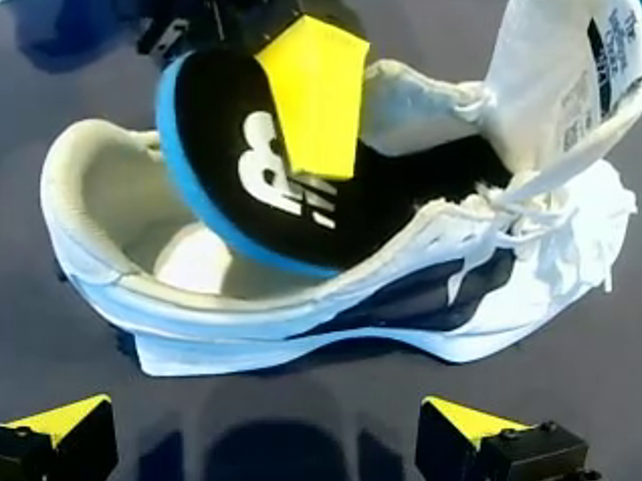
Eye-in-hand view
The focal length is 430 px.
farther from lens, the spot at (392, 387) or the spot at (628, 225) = The spot at (628, 225)
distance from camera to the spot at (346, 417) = 19.3 centimetres
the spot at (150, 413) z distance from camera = 18.4 centimetres
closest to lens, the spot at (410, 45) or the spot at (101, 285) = The spot at (101, 285)
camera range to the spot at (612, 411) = 20.3 centimetres
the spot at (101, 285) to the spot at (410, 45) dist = 28.6 centimetres
